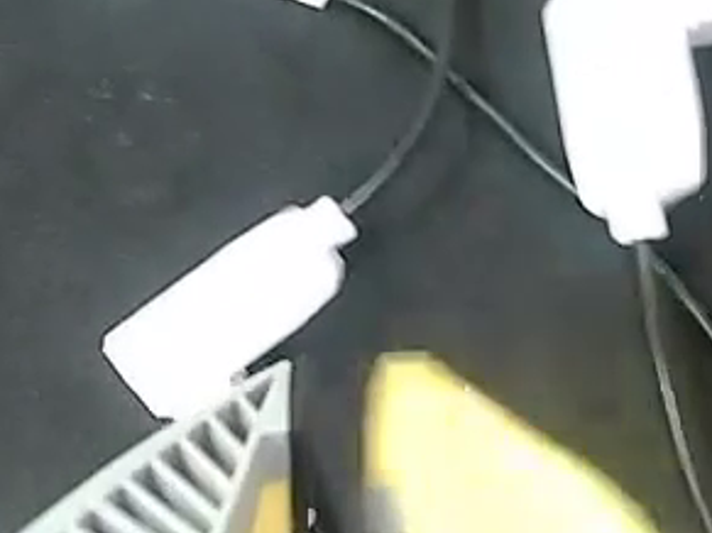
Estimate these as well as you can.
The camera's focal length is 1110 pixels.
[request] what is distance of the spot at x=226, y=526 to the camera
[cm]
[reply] 10.2
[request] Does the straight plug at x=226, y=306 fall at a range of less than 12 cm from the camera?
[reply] No
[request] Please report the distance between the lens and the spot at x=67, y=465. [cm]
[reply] 26.0
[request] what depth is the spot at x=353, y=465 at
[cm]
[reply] 25.4
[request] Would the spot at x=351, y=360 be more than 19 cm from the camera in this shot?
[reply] Yes
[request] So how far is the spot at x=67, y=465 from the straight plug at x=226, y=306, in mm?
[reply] 64
